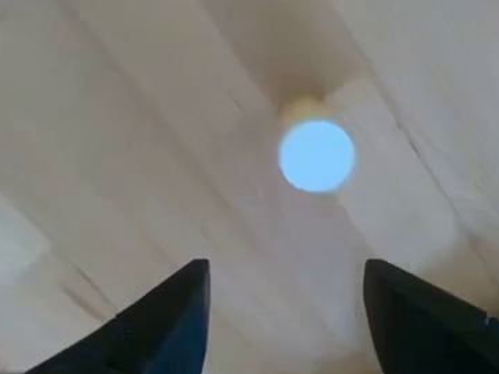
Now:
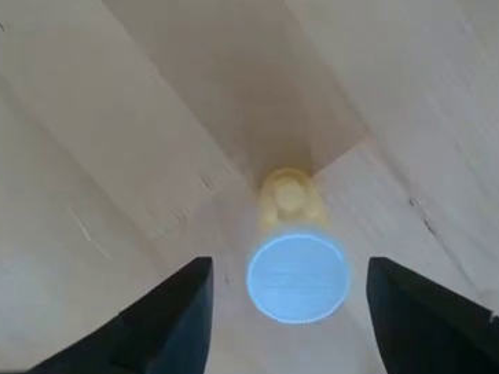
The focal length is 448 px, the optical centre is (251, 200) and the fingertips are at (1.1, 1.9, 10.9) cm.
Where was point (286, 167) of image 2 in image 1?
[302, 93]
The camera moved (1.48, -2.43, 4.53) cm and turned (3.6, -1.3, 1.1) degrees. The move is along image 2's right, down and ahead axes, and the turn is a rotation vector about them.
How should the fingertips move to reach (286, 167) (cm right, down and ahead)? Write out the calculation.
Same point in image 1: (302, 93)
Lens distortion: small
With the camera's turn undone = (302, 93) rotated by (-3.6, 1.3, -1.1) degrees = (310, 121)
Disparity in y = 121 - 167 = -46 px
Pixels from centre = 121 - 200 = -79 px
Depth = (focal length · move down - pixels from centre · move ahead) / disparity = (448 · (-2.43) - (-79) · 4.53) / (-46) = (-1088.64 - (-357.87)) / (-46) = -730.77 / (-46) = 15.9 cm
Right of the camera = (x - centre x) · depth / focal length = (286 - 251) · 15.9 / 448 = 1.2 cm
Down from the camera = (y - centre y) · depth / focal length = (167 - 200) · 15.9 / 448 = -1.2 cm
From the fingertips = (right, down, depth) - fingertips = (1.2, -1.2, 15.9) - (1.1, 1.9, 10.9) = (0.1, -3.1, 5.0) cm
Between the fingers? no
